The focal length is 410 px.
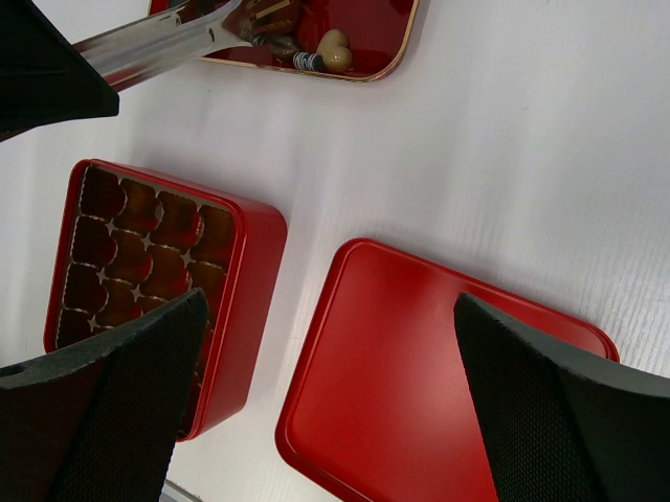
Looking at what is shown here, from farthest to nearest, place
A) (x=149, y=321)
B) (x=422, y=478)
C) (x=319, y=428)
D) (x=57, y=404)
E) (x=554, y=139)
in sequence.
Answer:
1. (x=319, y=428)
2. (x=422, y=478)
3. (x=554, y=139)
4. (x=149, y=321)
5. (x=57, y=404)

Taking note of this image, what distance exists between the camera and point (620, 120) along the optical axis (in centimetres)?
23.2

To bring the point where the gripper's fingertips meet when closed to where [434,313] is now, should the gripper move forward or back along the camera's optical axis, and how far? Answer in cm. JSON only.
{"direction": "forward", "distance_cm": 12.6}

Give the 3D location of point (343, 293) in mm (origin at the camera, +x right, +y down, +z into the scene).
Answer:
(5, 31, 302)

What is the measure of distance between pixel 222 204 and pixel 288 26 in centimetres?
14.5

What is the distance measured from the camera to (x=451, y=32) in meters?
0.269

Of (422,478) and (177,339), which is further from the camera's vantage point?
(422,478)

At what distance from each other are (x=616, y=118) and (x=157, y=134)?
0.358m

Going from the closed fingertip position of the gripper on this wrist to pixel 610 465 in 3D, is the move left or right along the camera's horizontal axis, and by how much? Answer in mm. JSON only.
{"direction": "right", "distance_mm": 48}

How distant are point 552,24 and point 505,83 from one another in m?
0.041

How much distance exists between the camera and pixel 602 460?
2.66 inches

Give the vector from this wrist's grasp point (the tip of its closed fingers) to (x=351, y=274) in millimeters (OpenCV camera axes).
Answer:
(13, 0, 150)

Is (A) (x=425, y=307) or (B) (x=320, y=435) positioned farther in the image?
(B) (x=320, y=435)

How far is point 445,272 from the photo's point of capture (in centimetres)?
27.1

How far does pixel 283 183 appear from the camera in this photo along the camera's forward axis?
0.324m

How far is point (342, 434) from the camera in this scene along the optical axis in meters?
0.305

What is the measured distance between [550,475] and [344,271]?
0.223 meters

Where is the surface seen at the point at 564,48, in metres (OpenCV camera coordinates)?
(0.136, -0.121, 0.242)

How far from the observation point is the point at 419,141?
0.916 ft

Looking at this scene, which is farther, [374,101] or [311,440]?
[311,440]

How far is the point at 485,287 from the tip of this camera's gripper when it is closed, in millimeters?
147

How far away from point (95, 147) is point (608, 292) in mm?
458

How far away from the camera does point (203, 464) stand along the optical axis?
36.4 cm

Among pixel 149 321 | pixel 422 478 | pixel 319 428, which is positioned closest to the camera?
pixel 149 321

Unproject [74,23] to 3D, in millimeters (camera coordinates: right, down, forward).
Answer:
(-271, -235, 420)

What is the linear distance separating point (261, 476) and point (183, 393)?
25.5 centimetres

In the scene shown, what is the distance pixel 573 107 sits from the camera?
24.1 cm
